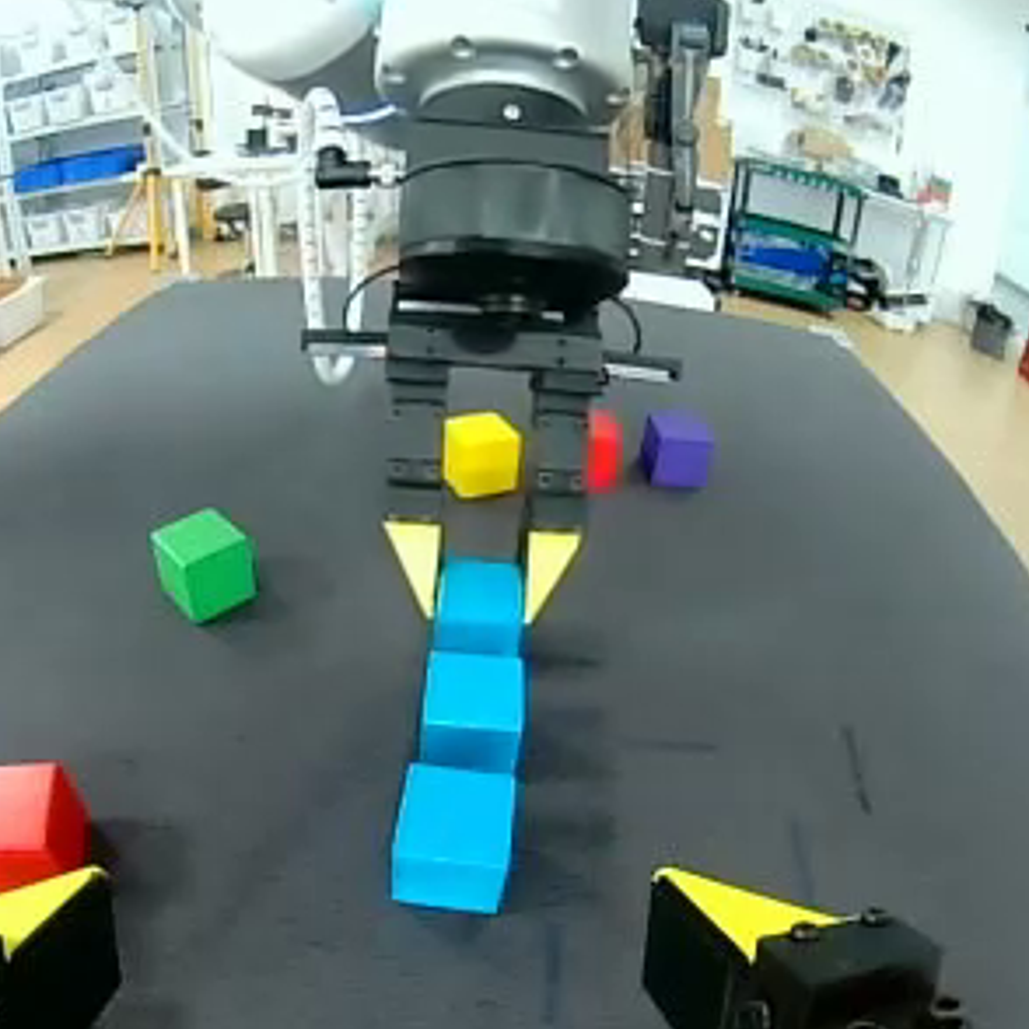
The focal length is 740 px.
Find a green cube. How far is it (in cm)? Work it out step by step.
Position in the image: (201, 551)
Endpoints: (188, 520), (224, 611)
Size in pixels = sqrt((224 - 188)**2 + (611 - 520)**2) = 98 px
Real size ~ 4.0 cm
Distance from the camera = focal length * real size / size in pixels = 740 * 4.0 / 98 = 30.2 cm
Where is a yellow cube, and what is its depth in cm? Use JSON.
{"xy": [481, 456], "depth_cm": 35.2}
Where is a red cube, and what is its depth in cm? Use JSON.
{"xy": [22, 838], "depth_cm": 17.7}
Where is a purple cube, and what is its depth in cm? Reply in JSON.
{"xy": [677, 439], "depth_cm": 35.7}
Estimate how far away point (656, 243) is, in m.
2.24
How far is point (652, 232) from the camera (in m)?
2.23
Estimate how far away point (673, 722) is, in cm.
25.1
